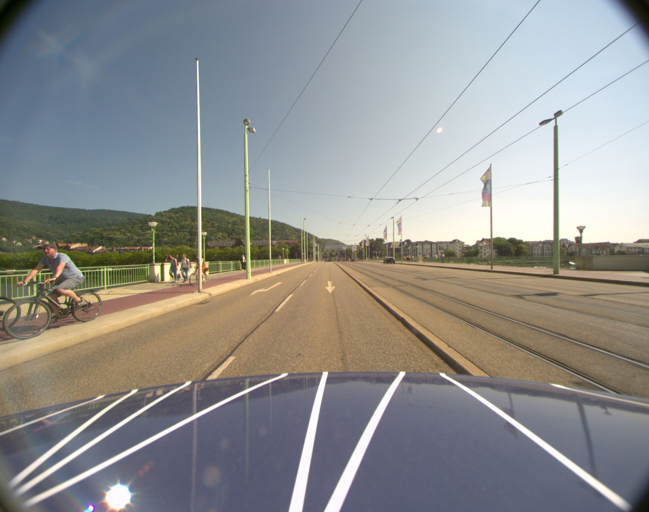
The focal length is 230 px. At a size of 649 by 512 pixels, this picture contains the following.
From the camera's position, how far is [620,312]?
576cm

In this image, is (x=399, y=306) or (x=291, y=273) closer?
(x=399, y=306)

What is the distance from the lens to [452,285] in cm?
1129

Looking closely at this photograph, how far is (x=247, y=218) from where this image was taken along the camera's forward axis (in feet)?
50.9

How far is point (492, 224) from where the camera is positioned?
21.3 meters

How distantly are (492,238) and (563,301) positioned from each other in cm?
1673

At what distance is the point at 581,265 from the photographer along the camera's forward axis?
701 inches

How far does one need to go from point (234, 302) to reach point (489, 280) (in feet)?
47.8

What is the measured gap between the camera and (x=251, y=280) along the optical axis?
15706 millimetres

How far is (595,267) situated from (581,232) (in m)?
2.87

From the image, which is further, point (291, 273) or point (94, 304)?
point (291, 273)

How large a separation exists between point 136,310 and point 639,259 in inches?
1130

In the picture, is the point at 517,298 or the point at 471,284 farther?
the point at 471,284

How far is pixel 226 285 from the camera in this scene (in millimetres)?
12680

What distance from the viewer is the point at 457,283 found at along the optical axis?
11.9 m

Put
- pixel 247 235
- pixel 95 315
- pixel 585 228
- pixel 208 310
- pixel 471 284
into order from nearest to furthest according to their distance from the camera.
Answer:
pixel 95 315 → pixel 208 310 → pixel 471 284 → pixel 247 235 → pixel 585 228

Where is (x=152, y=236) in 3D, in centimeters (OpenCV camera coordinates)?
(-996, -128, 1310)

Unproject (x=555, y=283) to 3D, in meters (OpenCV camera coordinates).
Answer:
(12.58, 1.35, 12.48)

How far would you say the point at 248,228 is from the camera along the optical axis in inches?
612

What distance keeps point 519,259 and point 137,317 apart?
31.0 metres

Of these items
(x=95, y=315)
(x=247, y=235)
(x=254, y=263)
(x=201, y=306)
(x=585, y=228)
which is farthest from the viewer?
(x=254, y=263)

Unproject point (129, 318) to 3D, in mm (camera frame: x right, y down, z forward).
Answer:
(-5233, 1610, 6084)

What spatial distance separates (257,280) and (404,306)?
11.2 meters
